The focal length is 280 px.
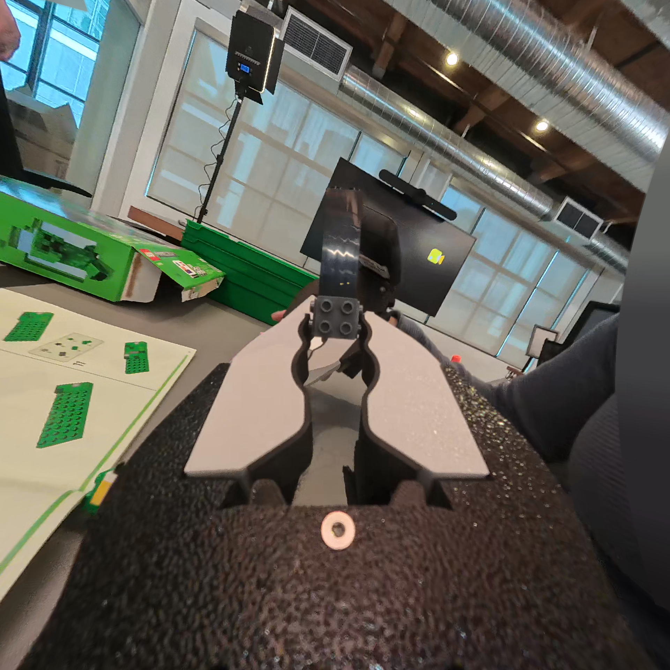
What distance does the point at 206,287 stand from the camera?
454 mm

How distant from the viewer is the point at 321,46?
2.800 m

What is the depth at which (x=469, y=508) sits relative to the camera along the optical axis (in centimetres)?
5.6

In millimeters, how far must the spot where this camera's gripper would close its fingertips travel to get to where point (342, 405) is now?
250

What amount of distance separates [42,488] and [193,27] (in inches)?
199.36

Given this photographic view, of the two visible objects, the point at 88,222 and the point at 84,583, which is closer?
the point at 84,583

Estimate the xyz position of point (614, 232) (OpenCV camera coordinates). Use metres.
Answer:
(4.026, -1.474, 4.046)

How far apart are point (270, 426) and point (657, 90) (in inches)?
158.83

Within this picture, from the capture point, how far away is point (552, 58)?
1934 millimetres

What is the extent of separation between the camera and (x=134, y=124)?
10.883ft

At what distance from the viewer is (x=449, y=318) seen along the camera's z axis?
15.493ft

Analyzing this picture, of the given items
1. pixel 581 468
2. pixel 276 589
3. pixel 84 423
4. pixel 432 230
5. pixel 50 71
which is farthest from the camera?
pixel 50 71

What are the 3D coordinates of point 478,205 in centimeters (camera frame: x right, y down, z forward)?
(221.2, -199.7, 433.0)

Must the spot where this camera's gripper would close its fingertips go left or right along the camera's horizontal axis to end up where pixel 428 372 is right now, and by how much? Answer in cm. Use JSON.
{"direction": "right", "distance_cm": 3.0}

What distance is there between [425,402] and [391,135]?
4689 millimetres

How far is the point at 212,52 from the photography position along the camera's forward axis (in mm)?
3431

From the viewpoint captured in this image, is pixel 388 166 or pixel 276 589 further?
pixel 388 166

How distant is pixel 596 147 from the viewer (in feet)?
7.863

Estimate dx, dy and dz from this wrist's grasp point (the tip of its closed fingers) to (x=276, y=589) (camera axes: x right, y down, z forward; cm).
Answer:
(-0.9, 4.8, -10.1)

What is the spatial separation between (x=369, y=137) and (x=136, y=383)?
4.668 metres

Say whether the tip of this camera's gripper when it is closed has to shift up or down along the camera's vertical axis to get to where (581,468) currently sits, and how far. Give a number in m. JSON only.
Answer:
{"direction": "down", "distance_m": 0.129}

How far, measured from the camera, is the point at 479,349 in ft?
16.149

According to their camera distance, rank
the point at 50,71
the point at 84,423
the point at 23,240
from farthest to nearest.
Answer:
the point at 50,71, the point at 23,240, the point at 84,423

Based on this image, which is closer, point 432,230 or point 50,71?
point 432,230

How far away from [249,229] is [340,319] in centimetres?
439.7

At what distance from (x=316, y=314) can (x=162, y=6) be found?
16.191 feet

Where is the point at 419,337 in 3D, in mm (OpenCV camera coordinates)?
(105, 3, 350)
